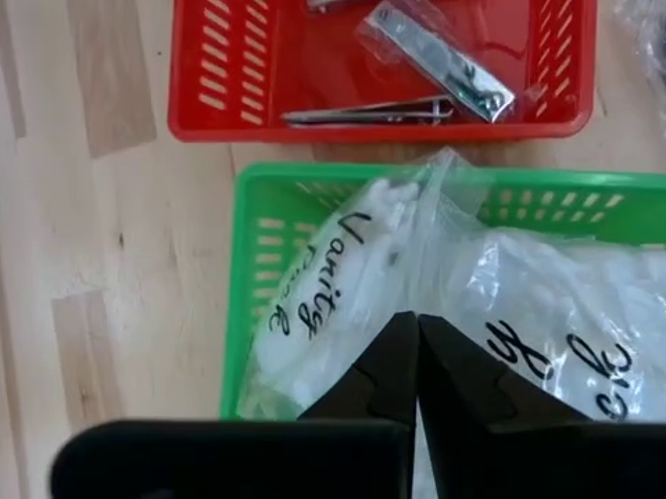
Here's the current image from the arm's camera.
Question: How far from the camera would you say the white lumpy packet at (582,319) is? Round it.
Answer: 12 cm

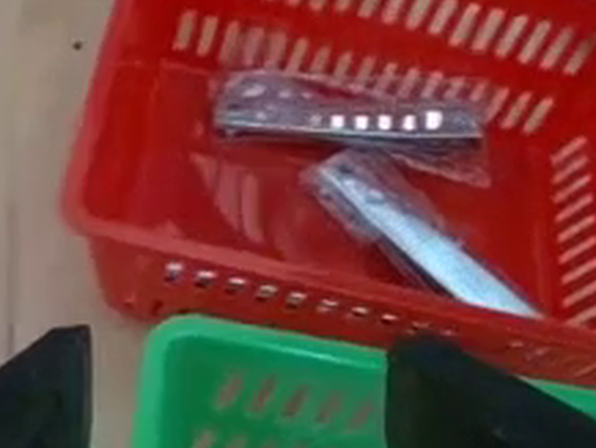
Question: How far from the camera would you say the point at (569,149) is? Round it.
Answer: 29 cm

